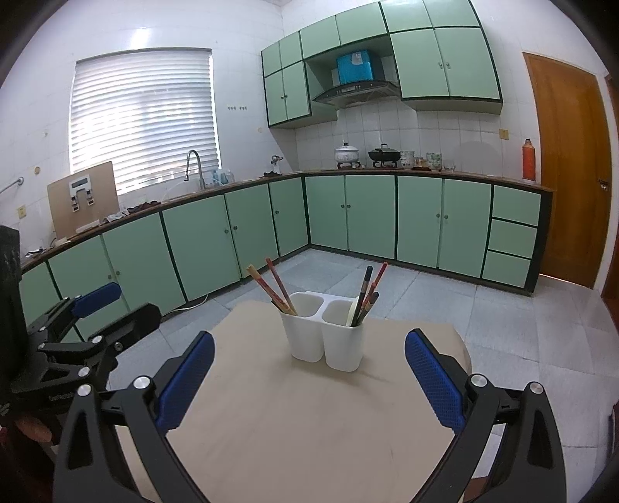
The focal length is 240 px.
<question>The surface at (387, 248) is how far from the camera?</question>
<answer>1930mm.</answer>
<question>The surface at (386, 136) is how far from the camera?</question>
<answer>2027mm.</answer>
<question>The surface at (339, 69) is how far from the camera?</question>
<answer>1708mm.</answer>
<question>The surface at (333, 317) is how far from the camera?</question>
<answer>418mm.</answer>
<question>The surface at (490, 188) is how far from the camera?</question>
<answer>1172mm.</answer>
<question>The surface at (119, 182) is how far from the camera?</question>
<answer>1393mm.</answer>
